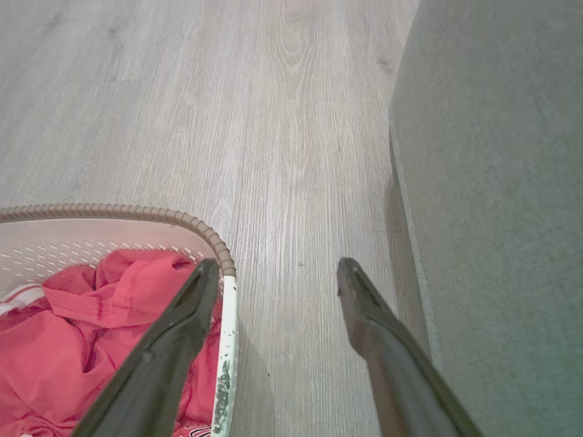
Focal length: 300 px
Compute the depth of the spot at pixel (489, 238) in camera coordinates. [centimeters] 17.1 centimeters.
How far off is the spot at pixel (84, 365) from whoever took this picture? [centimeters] 25.5 centimeters.
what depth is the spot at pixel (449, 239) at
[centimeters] 21.0 centimeters.
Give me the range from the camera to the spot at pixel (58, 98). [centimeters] 51.6 centimeters.
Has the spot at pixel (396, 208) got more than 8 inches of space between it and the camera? Yes.
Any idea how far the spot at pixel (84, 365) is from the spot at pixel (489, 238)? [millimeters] 329 millimeters.
